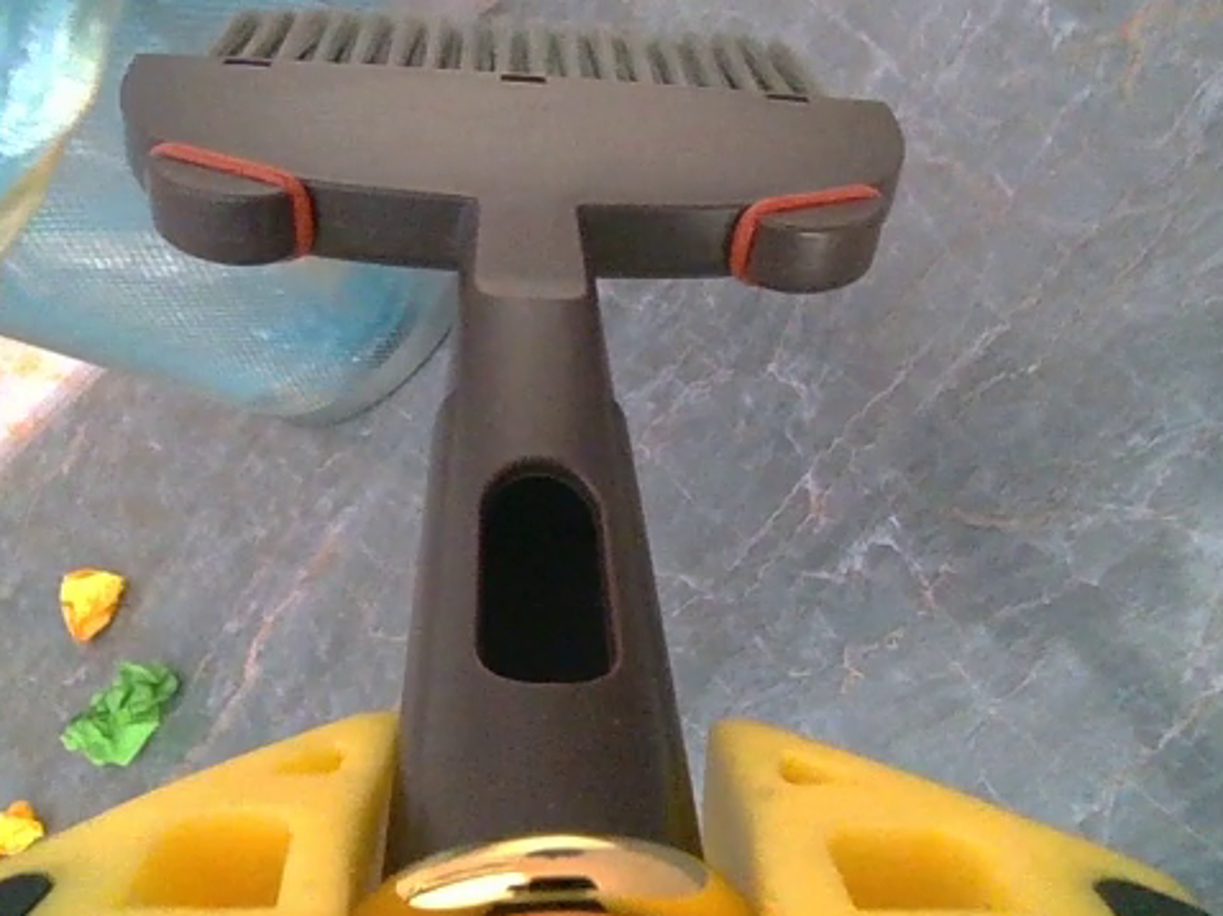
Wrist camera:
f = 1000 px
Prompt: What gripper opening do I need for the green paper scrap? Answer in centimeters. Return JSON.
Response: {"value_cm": 3.4}

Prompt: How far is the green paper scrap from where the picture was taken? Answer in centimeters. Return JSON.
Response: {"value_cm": 49.9}

